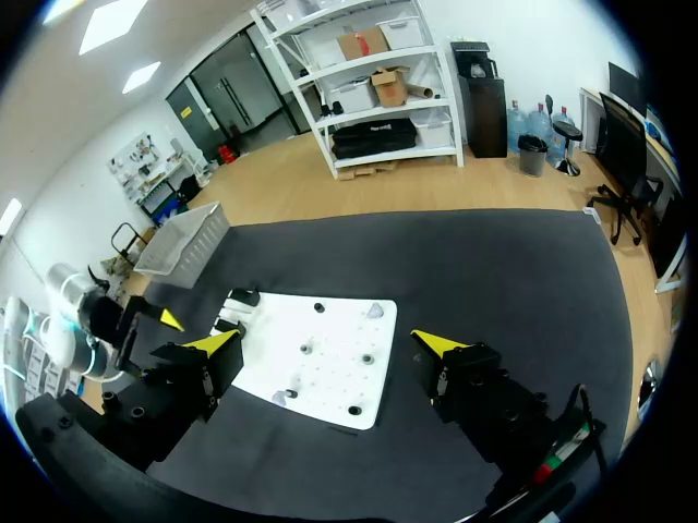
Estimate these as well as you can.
Query: the depth at point (257, 193)? Use m.
Result: 2.53 m
Query: Point (501, 308) is how far from point (248, 210)? Use m.
Result: 2.44 m
Query: Hey, which is nearer the camera, point (274, 162) or point (445, 135)?
Result: Point (445, 135)
Query: Pick the nearer of point (501, 308) and point (239, 117).
Result: Point (501, 308)
Query: What distance is point (410, 226) from the camera at? Use m.
Result: 0.36 m
Query: Depth to point (248, 210), please. Use m.
Result: 2.33 m
Query: distance from point (445, 135) to point (257, 193)? Use m.
Result: 2.06 m
